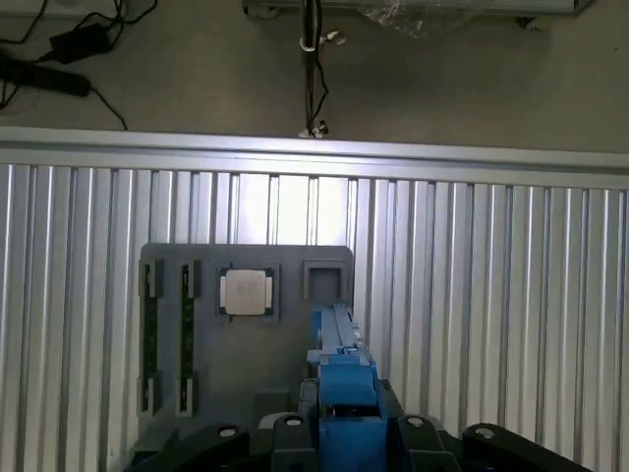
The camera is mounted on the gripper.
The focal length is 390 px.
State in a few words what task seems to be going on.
Handling computer parts on a board
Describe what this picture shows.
A blue and black robot gripper reaches over a grey board holding a square silver chip and two long green strips, on a ribbed metal table.
Need the closer of the point at x=459, y=235 and the point located at x=344, y=388 to the camera.
The point located at x=344, y=388
Estimate how far the point located at x=344, y=388 lies from the tray located at x=168, y=266 in the physical scene. [cm]
Approx. 30 centimeters
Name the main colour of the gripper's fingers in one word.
Blue
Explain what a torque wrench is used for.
It tightens bolts or nuts to a set torque.
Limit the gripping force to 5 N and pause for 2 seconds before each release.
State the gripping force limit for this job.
5 N
